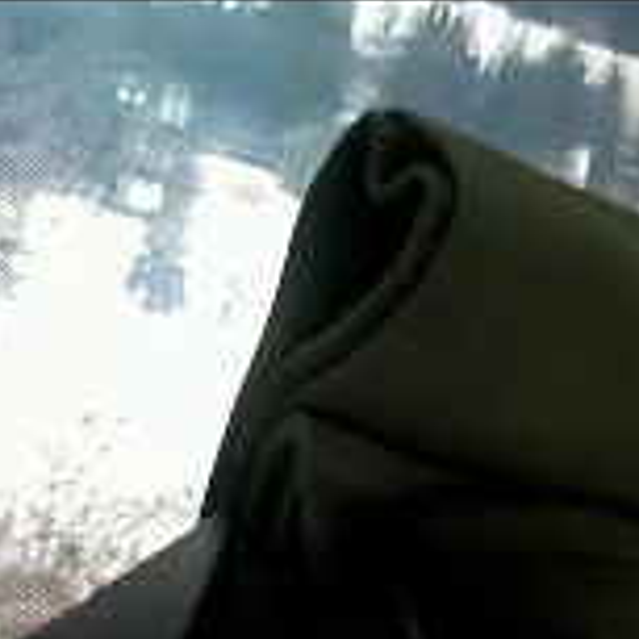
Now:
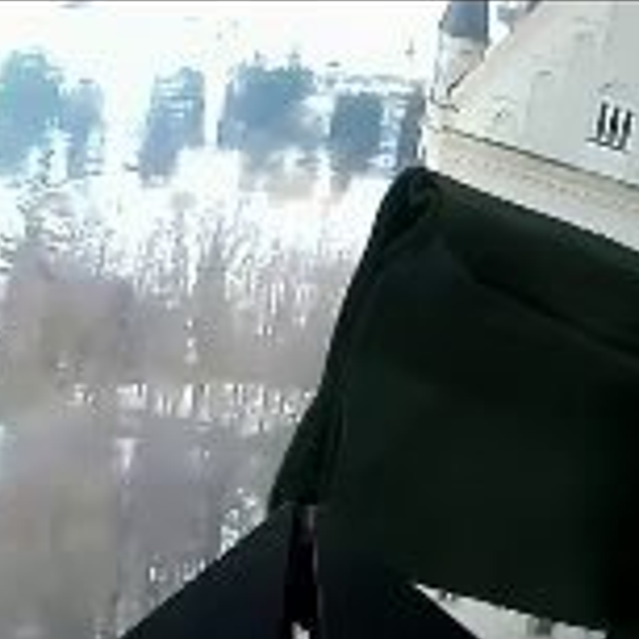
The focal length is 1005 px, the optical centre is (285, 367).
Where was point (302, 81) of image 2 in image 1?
out of view
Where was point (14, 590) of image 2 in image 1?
out of view
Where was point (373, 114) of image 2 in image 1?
out of view
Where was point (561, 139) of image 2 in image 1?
out of view
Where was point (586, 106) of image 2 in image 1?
out of view
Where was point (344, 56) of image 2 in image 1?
out of view
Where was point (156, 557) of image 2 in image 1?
out of view
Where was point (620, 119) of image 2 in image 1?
out of view
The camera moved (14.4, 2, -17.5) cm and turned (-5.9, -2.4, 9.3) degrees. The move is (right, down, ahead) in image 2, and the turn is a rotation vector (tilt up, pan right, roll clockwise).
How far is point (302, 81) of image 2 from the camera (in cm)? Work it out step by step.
Match in image 1: out of view, so can't triangulate
Estimated depth ≈ 39.2 cm
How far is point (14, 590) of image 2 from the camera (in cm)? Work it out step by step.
Match in image 1: out of view, so can't triangulate
Estimated depth ≈ 40.1 cm
